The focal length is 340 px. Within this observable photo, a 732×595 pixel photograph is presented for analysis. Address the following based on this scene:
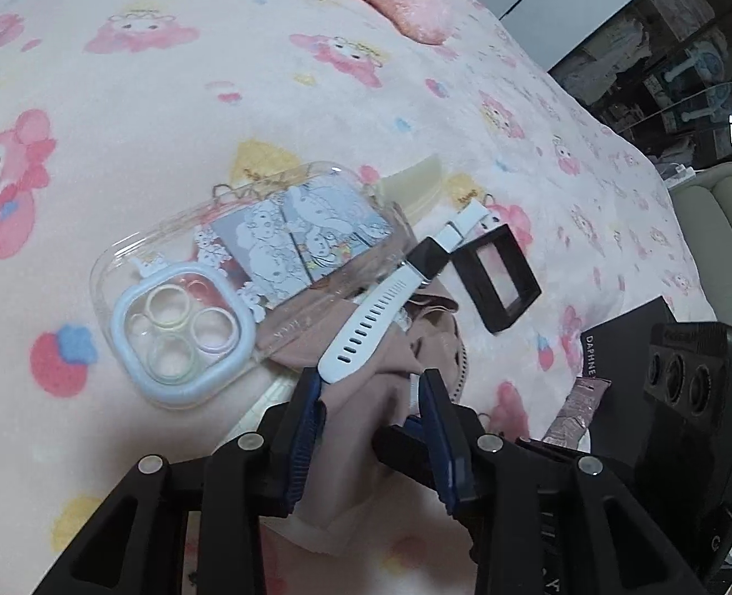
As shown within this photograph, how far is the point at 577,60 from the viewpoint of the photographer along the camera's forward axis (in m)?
1.26

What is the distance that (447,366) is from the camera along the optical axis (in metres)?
0.18

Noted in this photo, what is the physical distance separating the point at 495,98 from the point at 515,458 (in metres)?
0.49

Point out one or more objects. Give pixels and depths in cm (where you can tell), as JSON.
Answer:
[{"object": "clear phone case", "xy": [238, 273]}, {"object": "dark box lettered DAPHNE", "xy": [626, 341], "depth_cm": 28.3}, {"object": "beige cloth pouch", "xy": [370, 402], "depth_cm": 14.7}, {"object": "white smartwatch", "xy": [399, 296], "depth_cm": 17.0}]

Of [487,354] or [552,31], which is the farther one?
[552,31]

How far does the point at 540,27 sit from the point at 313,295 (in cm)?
195.2

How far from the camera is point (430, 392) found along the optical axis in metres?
0.11

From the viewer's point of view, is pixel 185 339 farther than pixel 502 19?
No

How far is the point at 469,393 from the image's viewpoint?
0.20 m

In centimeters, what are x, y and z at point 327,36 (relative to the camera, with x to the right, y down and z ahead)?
(-3.7, -25.2, 25.8)

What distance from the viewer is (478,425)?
0.292ft

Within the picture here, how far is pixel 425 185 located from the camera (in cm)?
24.9

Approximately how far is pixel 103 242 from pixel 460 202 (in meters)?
0.25

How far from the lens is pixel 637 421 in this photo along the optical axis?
0.757ft

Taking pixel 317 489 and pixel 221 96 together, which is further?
pixel 221 96

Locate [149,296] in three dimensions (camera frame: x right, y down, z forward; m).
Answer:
(-0.090, 0.000, 0.122)

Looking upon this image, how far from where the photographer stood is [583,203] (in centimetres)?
44.9

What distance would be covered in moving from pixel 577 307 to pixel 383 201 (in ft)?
0.82
